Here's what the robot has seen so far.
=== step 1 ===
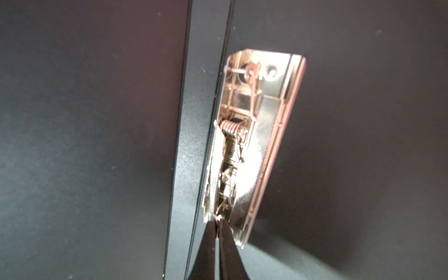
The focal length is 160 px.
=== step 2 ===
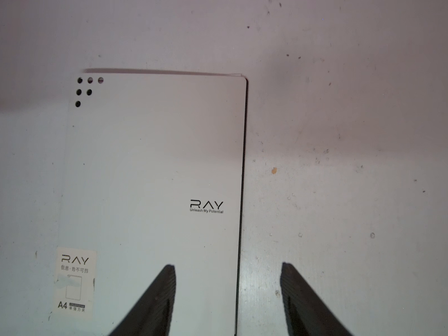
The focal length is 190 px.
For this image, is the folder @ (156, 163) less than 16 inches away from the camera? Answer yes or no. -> yes
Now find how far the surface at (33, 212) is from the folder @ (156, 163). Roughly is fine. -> The distance separating the folder @ (156, 163) and the surface at (33, 212) is roughly 8 inches.
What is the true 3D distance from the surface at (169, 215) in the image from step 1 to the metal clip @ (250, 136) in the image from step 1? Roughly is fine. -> The metal clip @ (250, 136) in the image from step 1 lies at a distance from the surface at (169, 215) in the image from step 1 of about 4 inches.
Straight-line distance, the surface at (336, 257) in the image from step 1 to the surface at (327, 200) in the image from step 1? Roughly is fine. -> The actual distance between the surface at (336, 257) in the image from step 1 and the surface at (327, 200) in the image from step 1 is close to 1 inch.
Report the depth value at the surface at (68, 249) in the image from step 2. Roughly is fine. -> The range from the camera to the surface at (68, 249) in the image from step 2 is 10 inches.
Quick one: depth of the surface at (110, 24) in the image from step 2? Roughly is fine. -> The camera depth at the surface at (110, 24) in the image from step 2 is 11 inches.
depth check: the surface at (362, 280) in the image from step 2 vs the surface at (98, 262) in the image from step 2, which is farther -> Of the surface at (362, 280) in the image from step 2 and the surface at (98, 262) in the image from step 2, the camera is farther from the surface at (98, 262) in the image from step 2.
